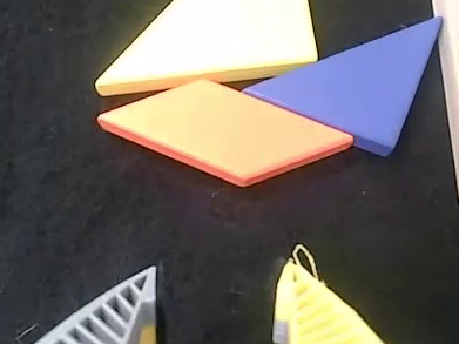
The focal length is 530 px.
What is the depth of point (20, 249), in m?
0.16
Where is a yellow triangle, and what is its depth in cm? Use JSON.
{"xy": [227, 22], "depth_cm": 16.7}
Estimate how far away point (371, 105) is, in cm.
15.6
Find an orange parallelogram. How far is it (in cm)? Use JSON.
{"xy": [222, 129], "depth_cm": 15.6}
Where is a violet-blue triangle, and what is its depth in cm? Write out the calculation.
Position in the image: (360, 86)
Endpoints: (340, 53), (379, 154)
Size in the image = sqrt((379 - 340)^2 + (154 - 53)^2) = 108 px
True size ≈ 3.4 cm
Depth = focal length * true size / size in the image = 530 * 3.4 / 108 = 16.7 cm
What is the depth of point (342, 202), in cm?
15.4
